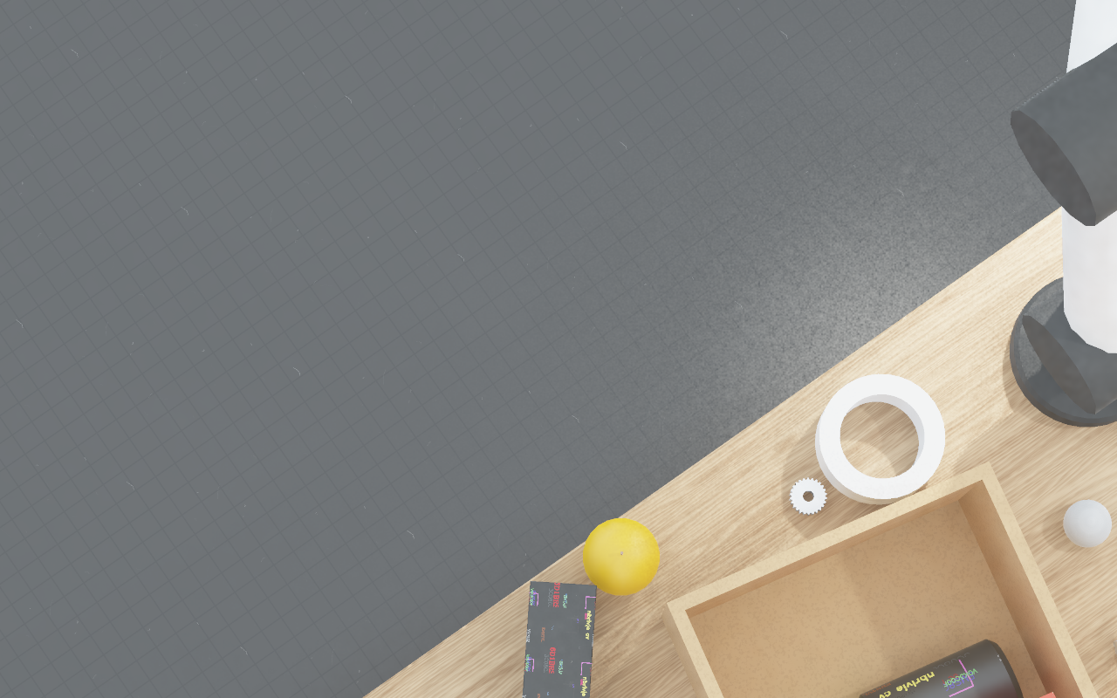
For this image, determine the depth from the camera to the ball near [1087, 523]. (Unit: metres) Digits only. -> 2.70
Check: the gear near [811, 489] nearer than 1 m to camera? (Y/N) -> N
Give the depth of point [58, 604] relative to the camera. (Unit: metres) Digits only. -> 3.42
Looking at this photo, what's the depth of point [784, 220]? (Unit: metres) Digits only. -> 3.49
